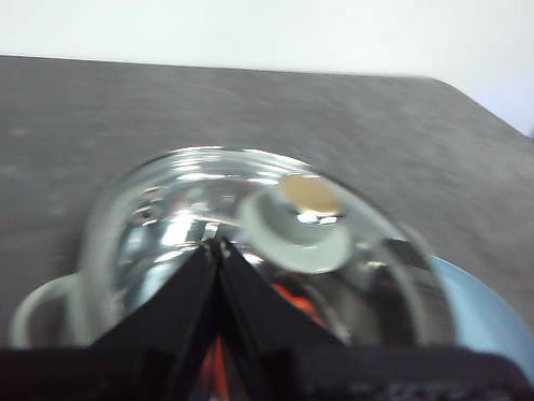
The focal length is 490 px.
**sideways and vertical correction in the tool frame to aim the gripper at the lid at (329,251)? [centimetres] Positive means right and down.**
[6.5, 7.9]

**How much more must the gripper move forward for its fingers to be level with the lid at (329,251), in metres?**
0.131

